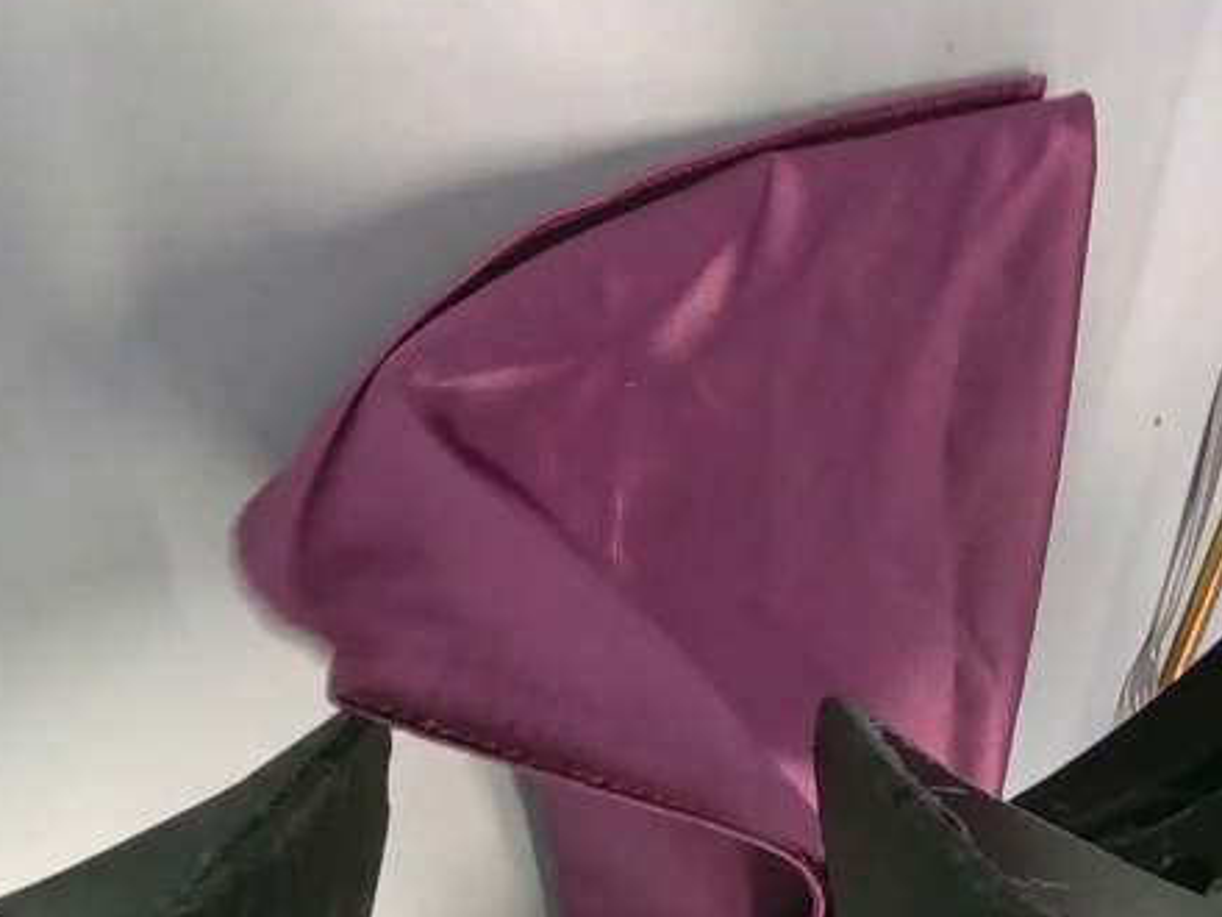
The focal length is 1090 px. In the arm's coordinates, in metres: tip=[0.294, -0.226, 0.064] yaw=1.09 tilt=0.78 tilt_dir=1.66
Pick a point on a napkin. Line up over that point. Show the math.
Napkin: at (770, 420)
Where the gripper would land: (452, 602)
Error right in the image ≈ 0.087 m
Error up in the image ≈ 0.007 m
Image right, in the arm's axes = (cos(yaw), sin(yaw)) = (cos(1.09), sin(1.09)) = (0.462, 0.887)
Image up, in the arm's axes = (-sin(yaw), cos(yaw)) = (-0.887, 0.462)
Move = error right × image right + error up × image up = 0.087 × (0.462, 0.887) + 0.007 × (-0.887, 0.462) = (0.034, 0.080) m
New position = tip + move = (0.294, -0.226) + (0.034, 0.080) = (0.328, -0.146) m
Length of the move = √(0.034² + 0.080²) = 0.087 m
Lined up before moving (within 0.02 m)? 0.087 ≥ 0.02, so no
